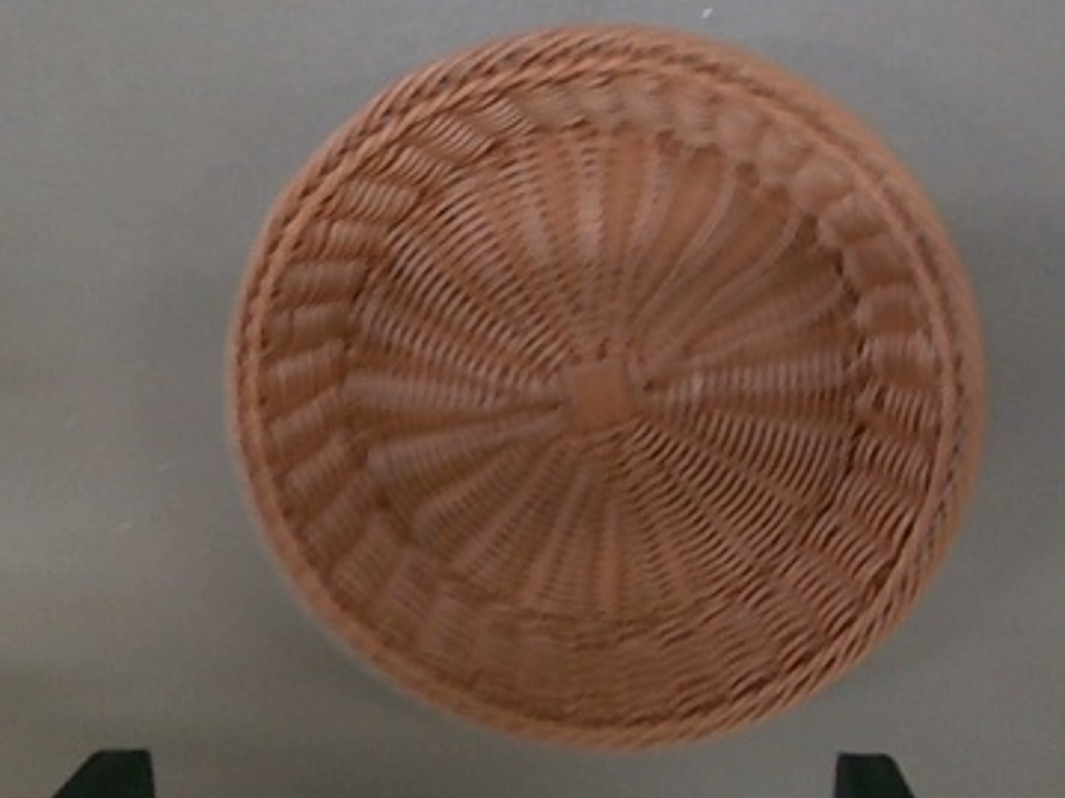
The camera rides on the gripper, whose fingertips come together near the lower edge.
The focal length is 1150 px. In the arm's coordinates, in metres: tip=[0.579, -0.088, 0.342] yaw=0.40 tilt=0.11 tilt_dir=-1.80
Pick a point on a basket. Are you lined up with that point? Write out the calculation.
Basket: at (606, 390)
Going straight down, the gripper lands at: (606, 329)
Offset right in the picture ≈ 0.000 m
Offset up in the picture ≈ -0.026 m
Picture right, in the arm's axes = (cos(yaw), sin(yaw)) = (cos(0.40), sin(0.40)) = (0.921, 0.389)
Picture up, in the arm's axes = (-sin(yaw), cos(yaw)) = (-0.389, 0.921)
Move = offset right × picture right + offset up × picture up = 0.000 × (0.921, 0.389) + (-0.026) × (-0.389, 0.921) = (0.010, -0.024) m
New position = tip + move = (0.579, -0.088) + (0.010, -0.024) = (0.589, -0.112) m
Length of the move = √(0.010² + (-0.024)²) = 0.026 m
Lined up (within 0.02 m)? 0.026 ≥ 0.02, so no
